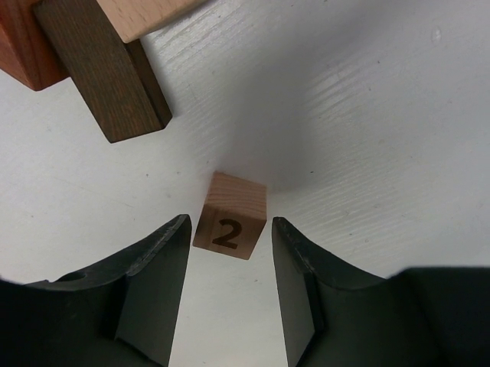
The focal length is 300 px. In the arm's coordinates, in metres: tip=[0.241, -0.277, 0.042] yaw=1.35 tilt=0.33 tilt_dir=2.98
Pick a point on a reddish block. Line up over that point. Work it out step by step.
Reddish block: pixel (21, 46)
Where the gripper would land: (231, 222)
Offset right in the picture ≈ -0.073 m
Offset up in the picture ≈ 0.080 m
Picture right, in the arm's axes = (cos(yaw), sin(yaw)) = (cos(1.35), sin(1.35)) = (0.219, 0.976)
Picture up, in the arm's axes = (-sin(yaw), cos(yaw)) = (-0.976, 0.219)
Move = offset right × picture right + offset up × picture up = -0.073 × (0.219, 0.976) + 0.080 × (-0.976, 0.219) = (-0.094, -0.054) m
New position = tip + move = (0.241, -0.277) + (-0.094, -0.054) = (0.147, -0.331) m
Distance to move = √((-0.094)² + (-0.054)²) = 0.108 m
Lined up before the move (within 0.02 m)? 0.108 ≥ 0.02, so no
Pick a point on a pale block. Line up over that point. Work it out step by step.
Pale block: pixel (149, 14)
Where the gripper would land: (231, 222)
Offset right in the picture ≈ -0.023 m
Offset up in the picture ≈ 0.090 m
Picture right, in the arm's axes = (cos(yaw), sin(yaw)) = (cos(1.35), sin(1.35)) = (0.219, 0.976)
Picture up, in the arm's axes = (-sin(yaw), cos(yaw)) = (-0.976, 0.219)
Move = offset right × picture right + offset up × picture up = -0.023 × (0.219, 0.976) + 0.090 × (-0.976, 0.219) = (-0.093, -0.003) m
New position = tip + move = (0.241, -0.277) + (-0.093, -0.003) = (0.148, -0.280) m
Distance to move = √((-0.093)² + (-0.003)²) = 0.093 m
Lined up before the move (within 0.02 m)? 0.093 ≥ 0.02, so no
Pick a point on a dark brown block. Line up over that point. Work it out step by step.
Dark brown block: pixel (107, 76)
Where the gripper would land: (231, 222)
Offset right in the picture ≈ -0.049 m
Offset up in the picture ≈ 0.068 m
Picture right, in the arm's axes = (cos(yaw), sin(yaw)) = (cos(1.35), sin(1.35)) = (0.219, 0.976)
Picture up, in the arm's axes = (-sin(yaw), cos(yaw)) = (-0.976, 0.219)
Move = offset right × picture right + offset up × picture up = -0.049 × (0.219, 0.976) + 0.068 × (-0.976, 0.219) = (-0.077, -0.033) m
New position = tip + move = (0.241, -0.277) + (-0.077, -0.033) = (0.164, -0.310) m
Distance to move = √((-0.077)² + (-0.033)²) = 0.084 m
Lined up before the move (within 0.02 m)? 0.084 ≥ 0.02, so no
